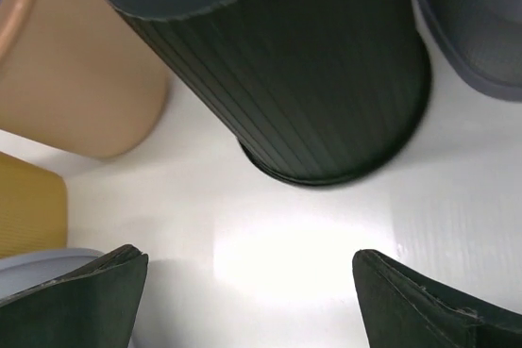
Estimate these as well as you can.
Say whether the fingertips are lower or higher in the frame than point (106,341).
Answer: higher
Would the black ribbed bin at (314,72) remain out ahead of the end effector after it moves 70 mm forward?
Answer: yes
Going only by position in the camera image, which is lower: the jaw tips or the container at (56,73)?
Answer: the jaw tips
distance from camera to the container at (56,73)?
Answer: 390 mm
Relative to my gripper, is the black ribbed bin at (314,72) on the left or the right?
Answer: right
